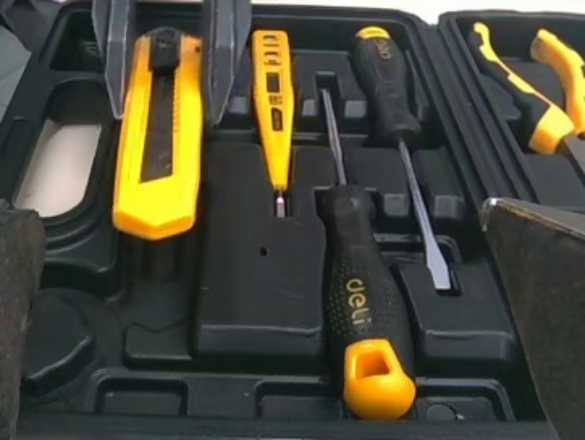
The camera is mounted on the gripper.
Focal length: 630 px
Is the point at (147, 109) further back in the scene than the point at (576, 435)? yes
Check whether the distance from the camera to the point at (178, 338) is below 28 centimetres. yes
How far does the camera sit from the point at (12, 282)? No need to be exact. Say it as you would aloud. eight centimetres
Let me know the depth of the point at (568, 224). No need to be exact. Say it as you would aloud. eight centimetres
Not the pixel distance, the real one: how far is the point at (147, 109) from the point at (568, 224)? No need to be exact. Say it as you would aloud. seventeen centimetres
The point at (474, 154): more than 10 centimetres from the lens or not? yes
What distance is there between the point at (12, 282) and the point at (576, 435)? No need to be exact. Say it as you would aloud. seven centimetres
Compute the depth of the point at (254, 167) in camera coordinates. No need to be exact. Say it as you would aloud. twenty-five centimetres
